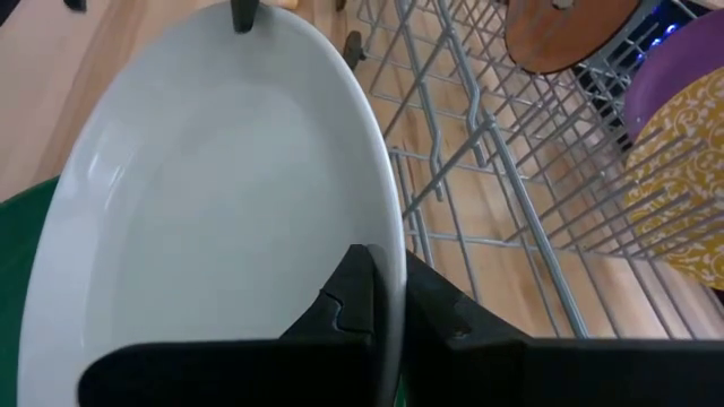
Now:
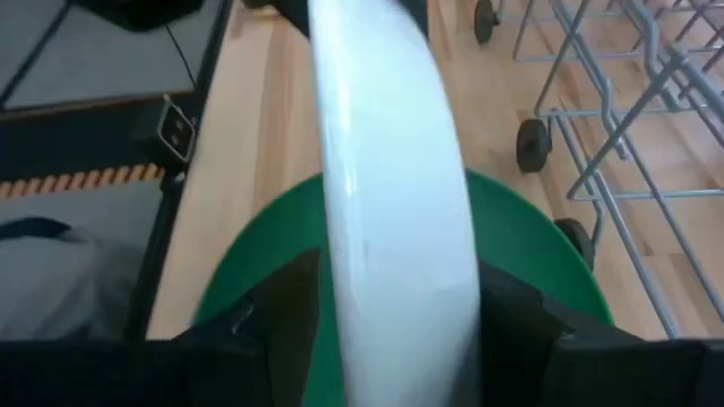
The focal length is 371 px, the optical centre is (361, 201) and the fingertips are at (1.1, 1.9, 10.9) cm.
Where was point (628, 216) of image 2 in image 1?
[437, 254]
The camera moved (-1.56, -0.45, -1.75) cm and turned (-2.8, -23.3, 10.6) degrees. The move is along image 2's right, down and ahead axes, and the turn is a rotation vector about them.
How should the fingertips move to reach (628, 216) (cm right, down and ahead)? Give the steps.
Same point in image 1: (437, 254)
Lens distortion: small
Without the rotation = (437, 254) rotated by (2.8, 23.3, -10.6) degrees = (627, 210)
Shift in y = 210 - 216 = -6 px, too small to triangulate
Depth ~ 27.7 cm
Right of the camera ~ 20.2 cm
Down from the camera ~ 1.1 cm
From the fingertips = (right, down, depth) - fingertips = (20.2, 1.1, 27.7) - (1.1, 1.9, 10.9) = (19.1, -0.8, 16.8) cm
Is that point where the fingertips would close? no
